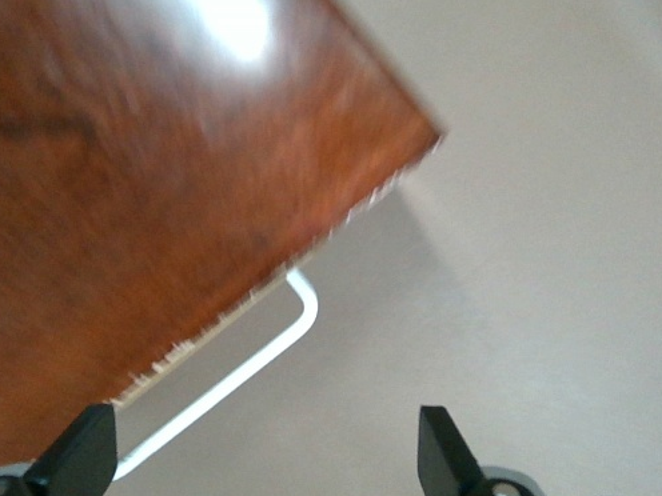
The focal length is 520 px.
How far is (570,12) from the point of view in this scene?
0.42m

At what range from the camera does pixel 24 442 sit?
221 millimetres

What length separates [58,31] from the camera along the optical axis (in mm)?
209

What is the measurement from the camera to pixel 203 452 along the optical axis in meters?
0.44

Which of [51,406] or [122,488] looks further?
[122,488]

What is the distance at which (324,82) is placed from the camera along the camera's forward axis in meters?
0.21

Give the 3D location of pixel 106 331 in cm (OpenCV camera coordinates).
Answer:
(-9.7, 3.6, 21.8)

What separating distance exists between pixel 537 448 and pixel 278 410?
22.0 centimetres

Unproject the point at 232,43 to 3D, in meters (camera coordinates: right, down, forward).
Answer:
(-0.041, -0.085, 0.210)

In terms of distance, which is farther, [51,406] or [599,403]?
[599,403]

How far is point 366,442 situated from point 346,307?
11.7 centimetres

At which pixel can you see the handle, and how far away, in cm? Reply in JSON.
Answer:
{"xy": [255, 360], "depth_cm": 43.8}

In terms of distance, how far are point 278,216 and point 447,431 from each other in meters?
0.11

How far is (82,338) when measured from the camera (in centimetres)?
21.8

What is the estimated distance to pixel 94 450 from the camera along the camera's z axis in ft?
0.44

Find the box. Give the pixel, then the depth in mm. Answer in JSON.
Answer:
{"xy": [68, 139], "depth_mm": 212}

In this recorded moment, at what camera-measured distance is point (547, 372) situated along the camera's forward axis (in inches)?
17.37
